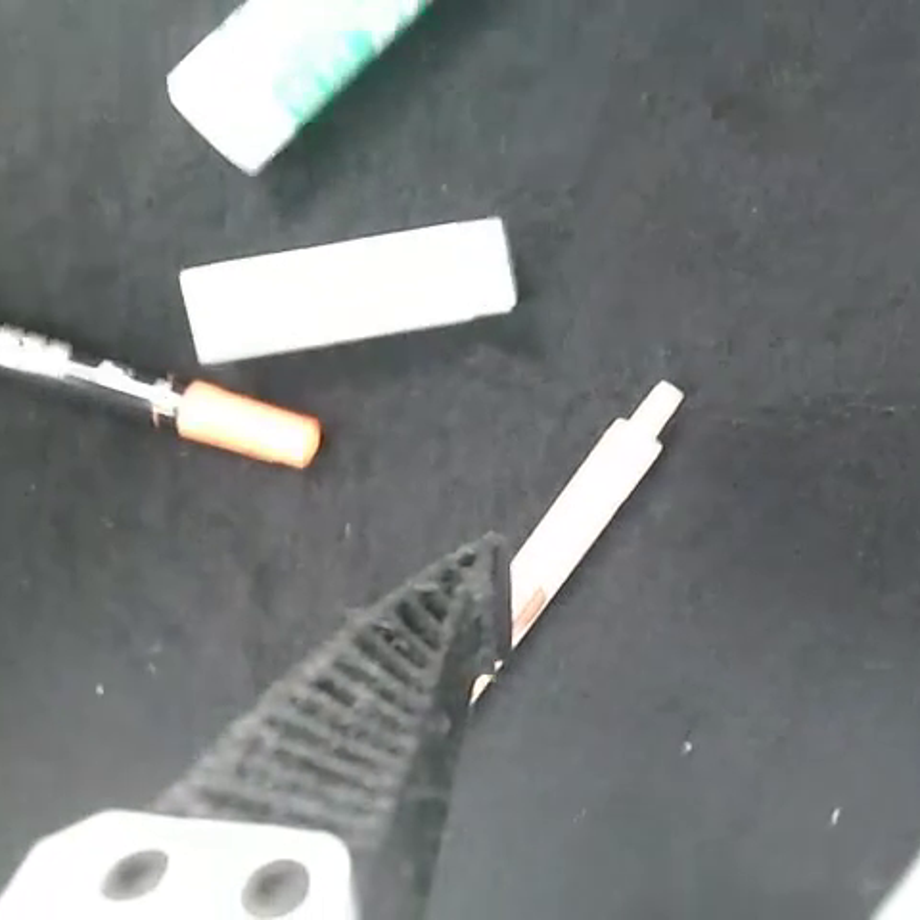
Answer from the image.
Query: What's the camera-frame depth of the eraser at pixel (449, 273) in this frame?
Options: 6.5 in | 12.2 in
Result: 6.5 in
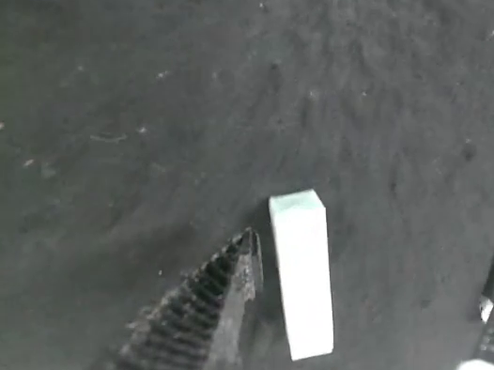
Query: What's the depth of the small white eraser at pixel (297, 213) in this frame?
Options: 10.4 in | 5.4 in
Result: 5.4 in
